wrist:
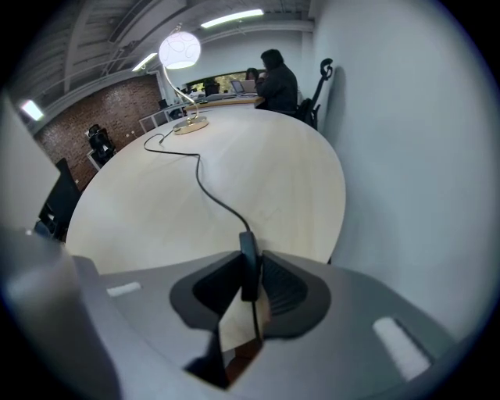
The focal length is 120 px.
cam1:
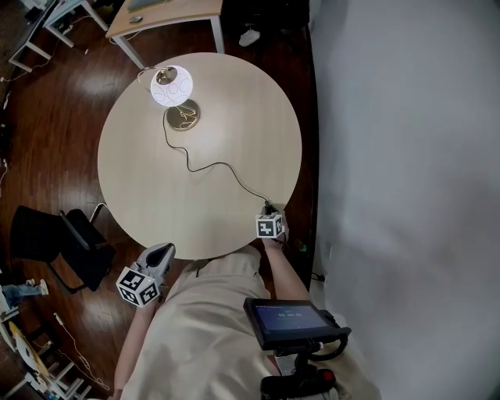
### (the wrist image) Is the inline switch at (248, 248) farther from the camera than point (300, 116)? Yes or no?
No

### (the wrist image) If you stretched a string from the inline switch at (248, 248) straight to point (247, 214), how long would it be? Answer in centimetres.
~5 cm

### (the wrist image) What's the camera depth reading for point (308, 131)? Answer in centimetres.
~32 cm

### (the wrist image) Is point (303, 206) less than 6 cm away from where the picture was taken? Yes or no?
No

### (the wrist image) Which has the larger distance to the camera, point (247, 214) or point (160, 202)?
Point (160, 202)

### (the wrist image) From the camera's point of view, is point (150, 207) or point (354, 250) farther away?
Point (354, 250)

